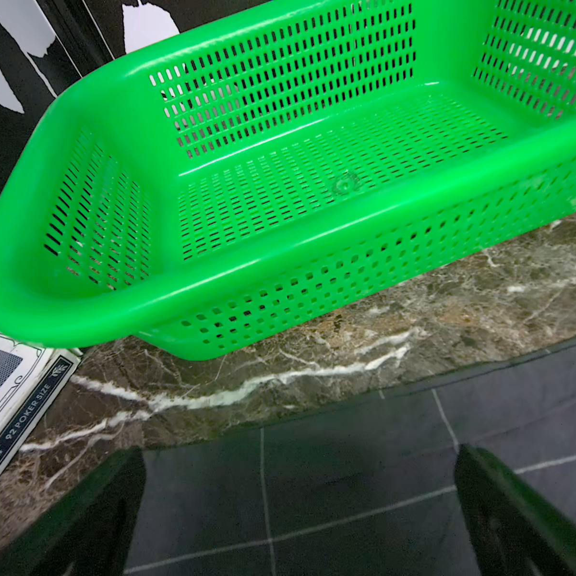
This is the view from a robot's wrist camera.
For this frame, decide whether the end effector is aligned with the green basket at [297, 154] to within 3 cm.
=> No.
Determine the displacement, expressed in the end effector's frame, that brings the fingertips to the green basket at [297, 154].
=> Left by 0.5 cm, up by 5.1 cm, forward by 25.7 cm.
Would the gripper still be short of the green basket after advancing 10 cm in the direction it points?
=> Yes.
